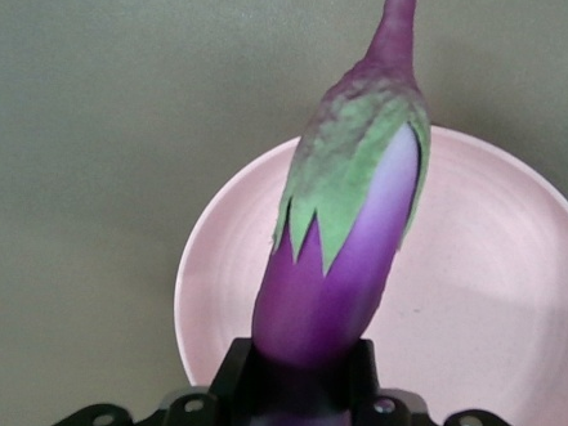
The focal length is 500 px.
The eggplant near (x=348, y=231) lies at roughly 12.5 cm from the camera.
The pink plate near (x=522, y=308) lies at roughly 21.8 cm from the camera.
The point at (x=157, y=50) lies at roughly 23.7 cm from the camera.
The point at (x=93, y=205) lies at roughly 27.0 cm from the camera.
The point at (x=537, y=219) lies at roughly 19.8 cm from the camera.
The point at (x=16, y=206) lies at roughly 28.1 cm from the camera.
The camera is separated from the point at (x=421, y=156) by 12.9 cm.
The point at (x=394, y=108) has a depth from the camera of 11.8 cm.
